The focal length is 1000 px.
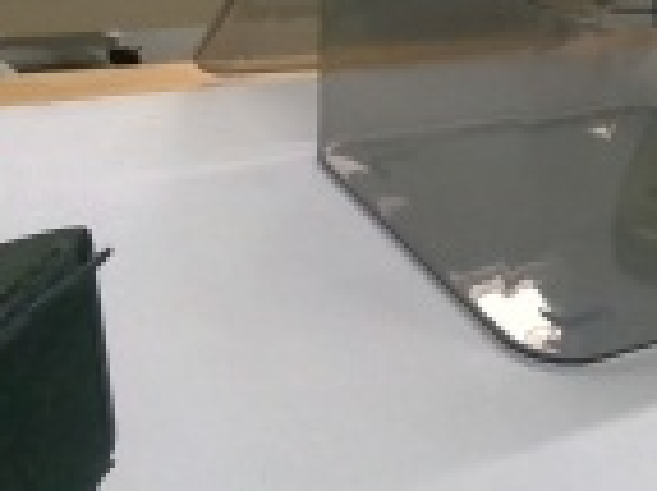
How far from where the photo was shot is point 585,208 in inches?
9.76

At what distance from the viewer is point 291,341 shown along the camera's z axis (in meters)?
0.281

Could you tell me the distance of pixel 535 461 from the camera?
23.8 centimetres

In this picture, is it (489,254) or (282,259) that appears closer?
(489,254)

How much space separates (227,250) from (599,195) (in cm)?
12.8

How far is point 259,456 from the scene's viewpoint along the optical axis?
23.9 cm

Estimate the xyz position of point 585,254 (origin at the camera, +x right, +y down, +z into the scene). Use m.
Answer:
(0.068, 0.002, 0.254)

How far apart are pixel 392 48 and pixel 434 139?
1.37 inches

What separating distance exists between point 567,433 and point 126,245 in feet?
0.502

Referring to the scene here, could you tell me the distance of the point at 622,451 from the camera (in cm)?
24.2

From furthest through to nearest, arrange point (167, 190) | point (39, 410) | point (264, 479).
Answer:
point (167, 190) > point (264, 479) > point (39, 410)

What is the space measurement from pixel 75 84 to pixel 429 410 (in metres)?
0.316

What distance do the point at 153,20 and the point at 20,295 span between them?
152.7 centimetres

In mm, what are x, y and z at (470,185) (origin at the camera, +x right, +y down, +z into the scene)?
(41, -17, 279)

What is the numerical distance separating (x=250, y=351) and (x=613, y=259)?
101 millimetres

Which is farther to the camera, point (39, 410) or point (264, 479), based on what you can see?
point (264, 479)

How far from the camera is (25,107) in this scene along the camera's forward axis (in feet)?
1.382

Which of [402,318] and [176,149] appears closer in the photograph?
[402,318]

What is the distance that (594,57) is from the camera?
0.227 m

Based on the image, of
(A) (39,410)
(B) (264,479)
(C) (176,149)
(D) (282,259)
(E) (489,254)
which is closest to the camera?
(A) (39,410)

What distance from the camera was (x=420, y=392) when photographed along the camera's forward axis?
0.262m

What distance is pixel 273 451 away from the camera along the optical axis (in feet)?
0.791

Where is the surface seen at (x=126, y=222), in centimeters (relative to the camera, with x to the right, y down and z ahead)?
(-6.4, -0.8, 33.8)
